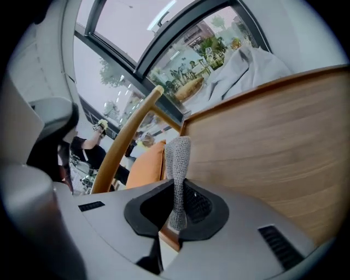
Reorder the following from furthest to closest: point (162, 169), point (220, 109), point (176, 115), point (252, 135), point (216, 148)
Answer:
point (176, 115) → point (162, 169) → point (220, 109) → point (216, 148) → point (252, 135)

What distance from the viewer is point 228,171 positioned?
107mm

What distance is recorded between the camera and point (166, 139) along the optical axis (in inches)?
38.60

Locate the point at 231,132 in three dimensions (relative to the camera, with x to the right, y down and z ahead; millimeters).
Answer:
(94, -12, 135)

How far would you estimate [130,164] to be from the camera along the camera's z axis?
192.1 cm

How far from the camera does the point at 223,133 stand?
14.5 cm

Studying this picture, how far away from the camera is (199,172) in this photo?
0.458 ft

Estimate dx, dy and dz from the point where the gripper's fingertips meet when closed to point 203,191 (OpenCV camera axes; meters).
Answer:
(0.030, -0.003, -0.038)

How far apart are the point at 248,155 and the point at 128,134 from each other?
20.1cm

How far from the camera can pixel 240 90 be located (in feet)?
0.919

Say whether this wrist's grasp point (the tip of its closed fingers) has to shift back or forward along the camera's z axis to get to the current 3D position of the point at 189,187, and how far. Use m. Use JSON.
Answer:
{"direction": "back", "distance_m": 0.023}

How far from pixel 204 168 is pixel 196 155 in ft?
0.108

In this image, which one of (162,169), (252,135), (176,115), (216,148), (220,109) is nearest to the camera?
(252,135)

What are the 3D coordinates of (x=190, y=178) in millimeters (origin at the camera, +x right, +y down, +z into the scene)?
(22, 74, 145)

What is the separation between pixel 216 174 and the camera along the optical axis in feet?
0.383

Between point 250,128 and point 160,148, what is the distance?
54.2cm

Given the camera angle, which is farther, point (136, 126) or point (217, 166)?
point (136, 126)

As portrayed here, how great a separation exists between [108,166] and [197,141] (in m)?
0.177

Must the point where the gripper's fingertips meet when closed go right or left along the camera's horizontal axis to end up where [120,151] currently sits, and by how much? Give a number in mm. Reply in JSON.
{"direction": "left", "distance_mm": 94}

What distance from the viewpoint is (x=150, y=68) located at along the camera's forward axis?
0.557 metres

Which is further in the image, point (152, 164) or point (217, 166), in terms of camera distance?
point (152, 164)

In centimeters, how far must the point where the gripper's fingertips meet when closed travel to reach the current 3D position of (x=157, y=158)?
43.7

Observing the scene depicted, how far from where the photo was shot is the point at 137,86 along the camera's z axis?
0.618 meters

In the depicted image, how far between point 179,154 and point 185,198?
58mm

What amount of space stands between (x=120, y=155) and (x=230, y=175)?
0.579 feet

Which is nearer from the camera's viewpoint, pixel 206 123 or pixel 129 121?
pixel 129 121

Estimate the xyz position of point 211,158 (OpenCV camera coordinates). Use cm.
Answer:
(5.8, 3.5, 13.7)
